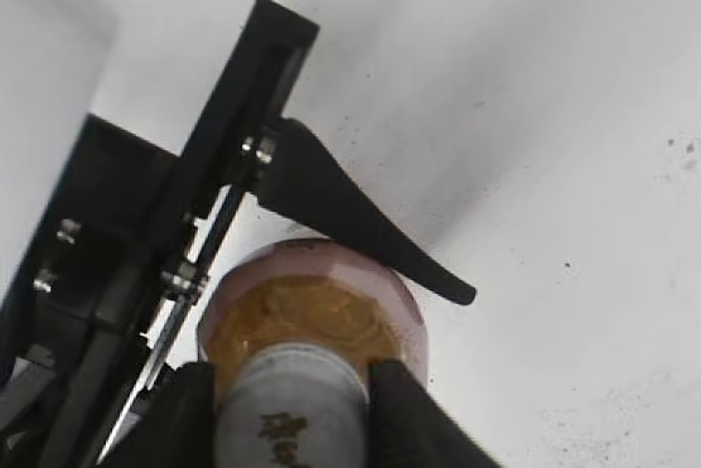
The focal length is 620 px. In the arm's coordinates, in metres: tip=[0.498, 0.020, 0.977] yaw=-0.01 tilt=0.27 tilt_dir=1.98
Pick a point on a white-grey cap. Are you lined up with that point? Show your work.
White-grey cap: pixel (291, 435)
Going straight down, the gripper lands at: (294, 409)
Error right in the picture ≈ 0.001 m
Error up in the picture ≈ 0.001 m
Picture right, in the arm's axes = (cos(yaw), sin(yaw)) = (cos(-0.01), sin(-0.01)) = (1.000, -0.010)
Picture up, in the arm's axes = (-sin(yaw), cos(yaw)) = (0.010, 1.000)
Move = error right · picture right + error up · picture up = 0.001 · (1.000, -0.010) + 0.001 · (0.010, 1.000) = (0.001, 0.001) m
New position = tip + move = (0.498, 0.020) + (0.001, 0.001) = (0.499, 0.021) m
Distance to move = √(0.001² + 0.001²) = 0.001 m
Lined up (within 0.02 m)? 0.001 < 0.02, so yes
